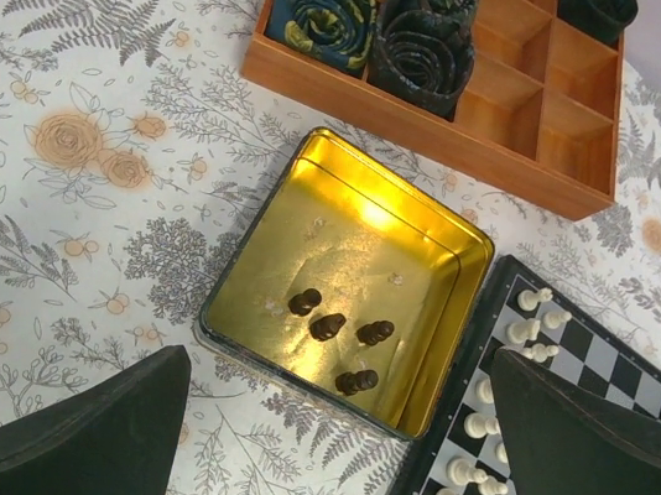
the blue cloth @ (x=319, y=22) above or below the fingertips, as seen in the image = above
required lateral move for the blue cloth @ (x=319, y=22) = left
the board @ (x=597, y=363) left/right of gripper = right
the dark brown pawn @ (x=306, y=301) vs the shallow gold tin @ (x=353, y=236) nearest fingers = the dark brown pawn
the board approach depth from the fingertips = 17.8 centimeters
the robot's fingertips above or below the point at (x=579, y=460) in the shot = above
